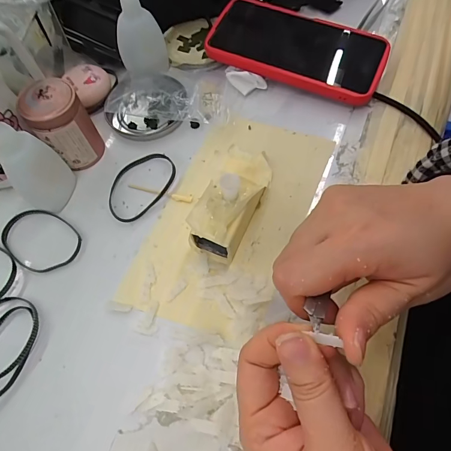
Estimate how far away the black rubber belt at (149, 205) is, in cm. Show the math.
Endpoints: (111, 213), (168, 157)
True size ≈ 7.0 cm
Apparent size = √((168 − 111)² + (213 − 157)²) = 80 px
Focal length ≈ 350 px
Depth = focal length × true size / apparent size = 350 × 7.0 / 80 = 30.6 cm
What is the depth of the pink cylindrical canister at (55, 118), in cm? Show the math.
Endpoints: (35, 81), (86, 169)
True size ≈ 8.5 cm
Apparent size = √((86 − 35)² + (169 − 81)²) = 102 px
Depth = focal length × true size / apparent size = 350 × 8.5 / 102 = 29.2 cm
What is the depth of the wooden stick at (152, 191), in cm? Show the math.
Endpoints: (128, 187), (192, 199)
True size ≈ 5.6 cm
Apparent size = √((192 − 128)² + (199 − 187)²) = 65 px
Depth = focal length × true size / apparent size = 350 × 5.6 / 65 = 30.2 cm
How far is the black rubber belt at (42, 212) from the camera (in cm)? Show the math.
Endpoints: (1, 241), (82, 241)
True size ≈ 6.6 cm
Apparent size = 82 − 1 = 81 px
Depth = focal length × true size / apparent size = 350 × 6.6 / 81 = 28.5 cm
